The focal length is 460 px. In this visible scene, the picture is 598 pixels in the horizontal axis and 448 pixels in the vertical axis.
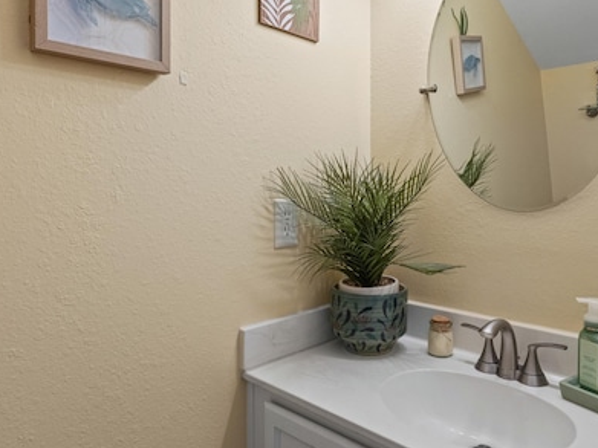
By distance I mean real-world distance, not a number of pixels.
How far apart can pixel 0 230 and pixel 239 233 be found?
1.40ft

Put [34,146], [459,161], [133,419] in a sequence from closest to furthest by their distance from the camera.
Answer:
[34,146] → [133,419] → [459,161]

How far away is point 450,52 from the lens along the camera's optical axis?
111 cm

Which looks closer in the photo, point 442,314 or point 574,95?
point 574,95

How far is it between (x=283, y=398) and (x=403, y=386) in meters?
0.26

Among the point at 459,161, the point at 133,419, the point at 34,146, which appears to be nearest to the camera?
the point at 34,146

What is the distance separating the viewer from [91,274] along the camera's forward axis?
0.83 meters

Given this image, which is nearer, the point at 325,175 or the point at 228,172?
the point at 228,172

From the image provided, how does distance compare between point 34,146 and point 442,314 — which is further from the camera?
point 442,314

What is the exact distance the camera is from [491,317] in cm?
107

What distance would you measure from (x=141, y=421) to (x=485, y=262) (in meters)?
0.80

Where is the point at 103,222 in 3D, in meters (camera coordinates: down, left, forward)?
(-0.01, 0.33, 0.83)

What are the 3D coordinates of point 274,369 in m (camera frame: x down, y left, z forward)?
(0.32, 0.05, 1.04)

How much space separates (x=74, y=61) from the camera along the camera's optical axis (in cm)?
78

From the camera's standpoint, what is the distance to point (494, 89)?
104cm

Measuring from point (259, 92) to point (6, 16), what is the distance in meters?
0.47

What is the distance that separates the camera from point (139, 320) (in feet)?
2.92

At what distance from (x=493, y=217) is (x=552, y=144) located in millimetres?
216

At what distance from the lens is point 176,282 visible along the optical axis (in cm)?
93

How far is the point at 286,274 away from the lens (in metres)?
1.12

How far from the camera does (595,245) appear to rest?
89 cm

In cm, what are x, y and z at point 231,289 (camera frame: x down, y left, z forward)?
(14, 14, 102)

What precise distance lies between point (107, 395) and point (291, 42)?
0.83 metres
